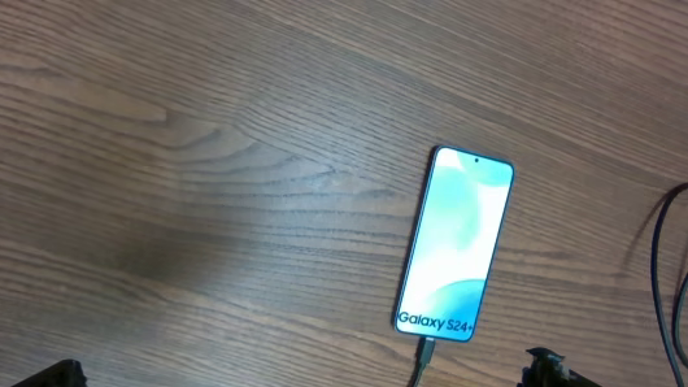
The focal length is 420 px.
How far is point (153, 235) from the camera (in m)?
0.313
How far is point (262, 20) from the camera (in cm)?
30.8
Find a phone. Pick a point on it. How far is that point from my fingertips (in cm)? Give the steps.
Where the fingertips would meet: pixel (287, 384), depth ≈ 9.5 cm
Phone: pixel (467, 186), depth ≈ 34.1 cm
Ahead = object depth - fingertip depth = 34.1 - 9.5 = 24.6 cm
Right of the fingertips ≈ 14.4 cm
Down from the fingertips ≈ -7.3 cm
Total distance = √(ahead² + right² + down²) = √(24.6² + 14.4² + (-7.3)²) = 29.4 cm
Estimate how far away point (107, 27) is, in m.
0.289
